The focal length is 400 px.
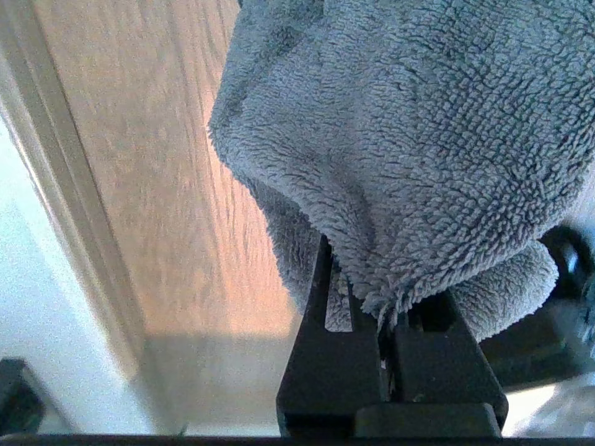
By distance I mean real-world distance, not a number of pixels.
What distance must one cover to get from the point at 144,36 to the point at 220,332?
44.9 cm

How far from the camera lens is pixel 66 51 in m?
0.399

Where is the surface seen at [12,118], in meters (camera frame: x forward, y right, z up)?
(0.369, -0.242, 0.089)

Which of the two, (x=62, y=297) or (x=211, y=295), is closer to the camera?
(x=62, y=297)

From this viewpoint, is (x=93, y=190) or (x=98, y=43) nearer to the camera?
(x=98, y=43)

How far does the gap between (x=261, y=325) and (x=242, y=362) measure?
11.2 centimetres

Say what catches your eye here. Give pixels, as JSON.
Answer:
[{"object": "cloth", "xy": [421, 137]}]

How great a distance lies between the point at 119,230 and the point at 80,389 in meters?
0.206

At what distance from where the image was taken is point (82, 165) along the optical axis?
1.516ft

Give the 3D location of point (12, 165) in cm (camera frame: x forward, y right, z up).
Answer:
(38.4, -25.3, 5.1)

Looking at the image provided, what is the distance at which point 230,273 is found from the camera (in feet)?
1.916

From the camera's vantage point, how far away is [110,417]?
0.614 meters

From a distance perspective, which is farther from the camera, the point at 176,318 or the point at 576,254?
the point at 176,318

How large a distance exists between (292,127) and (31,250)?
39.9 centimetres

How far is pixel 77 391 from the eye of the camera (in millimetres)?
525

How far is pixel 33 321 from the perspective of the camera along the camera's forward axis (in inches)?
17.19

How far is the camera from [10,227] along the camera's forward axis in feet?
1.291

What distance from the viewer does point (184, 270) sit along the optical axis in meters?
0.582
